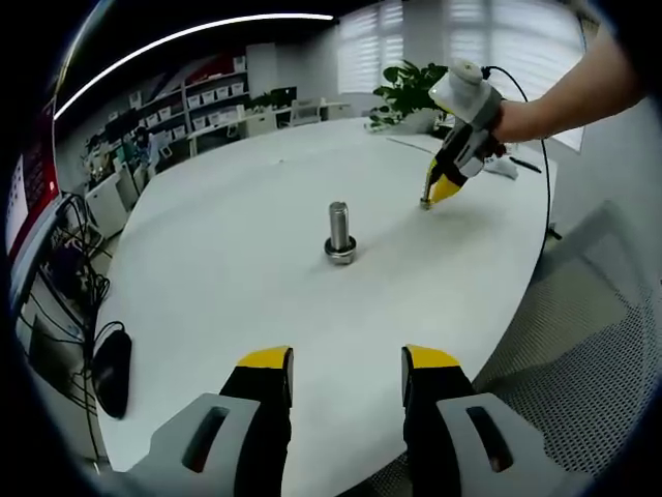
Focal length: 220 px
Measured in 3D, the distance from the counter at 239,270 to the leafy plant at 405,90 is 38 inches.
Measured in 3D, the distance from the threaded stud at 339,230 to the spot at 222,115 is 136 inches.
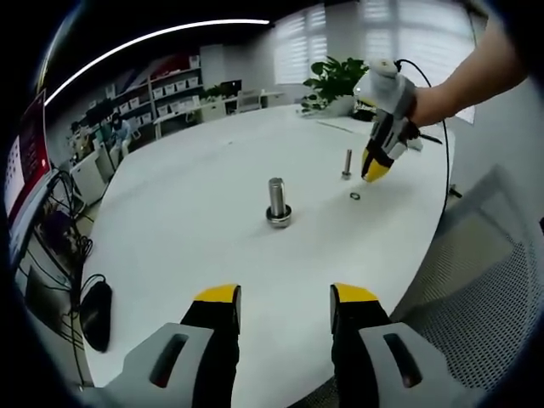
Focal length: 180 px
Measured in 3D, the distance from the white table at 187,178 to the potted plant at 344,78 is 34 inches.
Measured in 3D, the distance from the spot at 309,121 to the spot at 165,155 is 25 inches.
